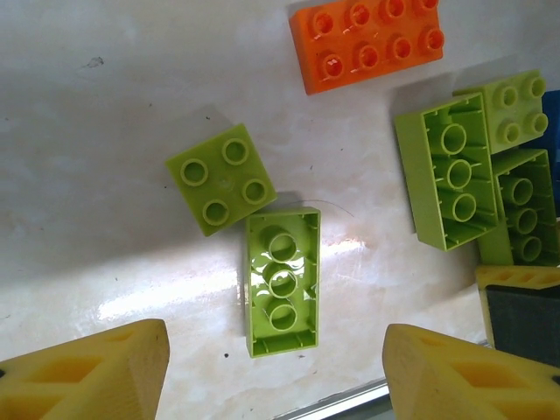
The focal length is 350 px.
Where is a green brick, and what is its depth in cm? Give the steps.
Location: (283, 238)
Edge pixels: (245, 281), (318, 282)
Size in pixels = √((318 - 245)² + (282 - 281)²) = 73 px
Actual size ≈ 3.2 cm
Distance = focal length · actual size / size in pixels = 350 · 3.2 / 73 = 15.3 cm
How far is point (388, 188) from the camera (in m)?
0.167
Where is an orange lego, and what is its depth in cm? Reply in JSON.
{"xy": [348, 43], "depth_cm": 13.8}
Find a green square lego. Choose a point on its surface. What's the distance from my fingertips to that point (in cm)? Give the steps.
Where the fingertips would meet: pixel (277, 338), depth ≈ 9.4 cm
Green square lego: pixel (220, 175), depth ≈ 12.4 cm
Ahead = object depth - fingertip depth = 12.4 - 9.4 = 3.0 cm
Right of the fingertips ≈ -2.0 cm
Down from the fingertips ≈ -4.8 cm
Straight-line distance = √(ahead² + right² + down²) = √(3.0² + (-2.0)² + (-4.8)²) = 6.0 cm
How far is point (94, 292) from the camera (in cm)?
13.9
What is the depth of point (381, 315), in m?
0.180
